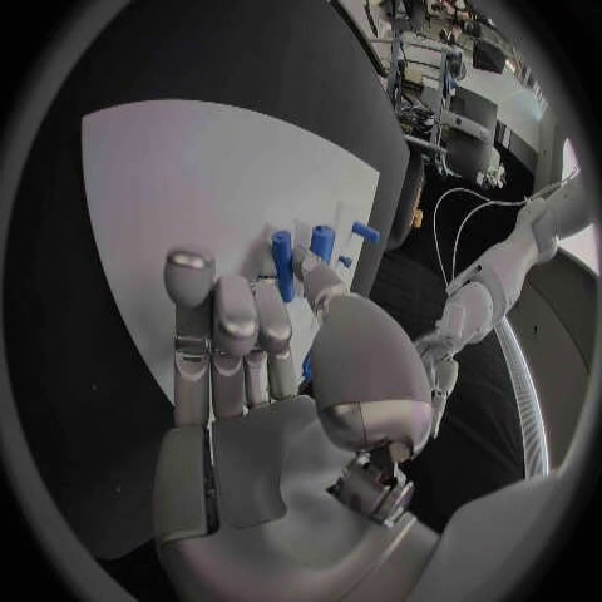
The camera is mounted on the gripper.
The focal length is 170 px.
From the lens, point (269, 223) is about 126 mm away.
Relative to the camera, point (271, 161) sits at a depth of 103 mm.
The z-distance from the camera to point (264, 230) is 125 mm.
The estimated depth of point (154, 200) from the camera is 60 mm.
